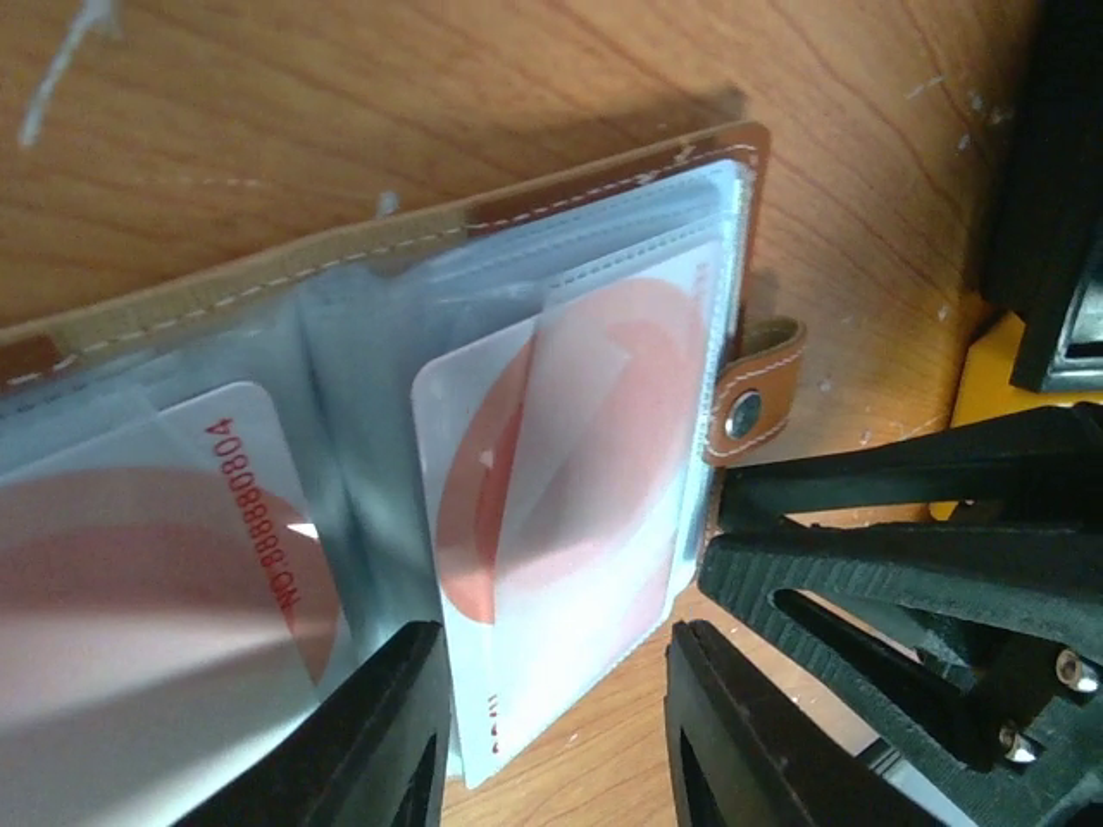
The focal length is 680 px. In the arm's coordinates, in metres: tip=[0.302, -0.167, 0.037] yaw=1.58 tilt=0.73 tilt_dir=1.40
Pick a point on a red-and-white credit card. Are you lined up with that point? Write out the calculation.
Red-and-white credit card: pixel (569, 431)
Spot straight below the gripper: (508, 617)
Gap right in the picture ~ 0.012 m
Gap up in the picture ~ 0.029 m
Picture right, in the arm's axes = (cos(yaw), sin(yaw)) = (cos(1.58), sin(1.58)) = (-0.009, 1.000)
Picture up, in the arm's axes = (-sin(yaw), cos(yaw)) = (-1.000, -0.009)
Move = gap right * picture right + gap up * picture up = 0.012 * (-0.009, 1.000) + 0.029 * (-1.000, -0.009) = (-0.029, 0.012) m
New position = tip + move = (0.302, -0.167) + (-0.029, 0.012) = (0.273, -0.155) m
Distance to move = sqrt((-0.029)**2 + 0.012**2) = 0.031 m
Lined up (within 0.02 m)? 0.031 >= 0.02, so no
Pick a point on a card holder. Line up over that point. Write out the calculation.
Card holder: pixel (569, 193)
Spot straight below the gripper: (508, 617)
Gap right in the picture ~ 0.020 m
Gap up in the picture ~ 0.059 m
Picture right, in the arm's axes = (cos(yaw), sin(yaw)) = (cos(1.58), sin(1.58)) = (-0.009, 1.000)
Picture up, in the arm's axes = (-sin(yaw), cos(yaw)) = (-1.000, -0.009)
Move = gap right * picture right + gap up * picture up = 0.020 * (-0.009, 1.000) + 0.059 * (-1.000, -0.009) = (-0.059, 0.019) m
New position = tip + move = (0.302, -0.167) + (-0.059, 0.019) = (0.243, -0.148) m
Distance to move = sqrt((-0.059)**2 + 0.019**2) = 0.062 m
Lined up before moving (within 0.02 m)? 0.062 >= 0.02, so no
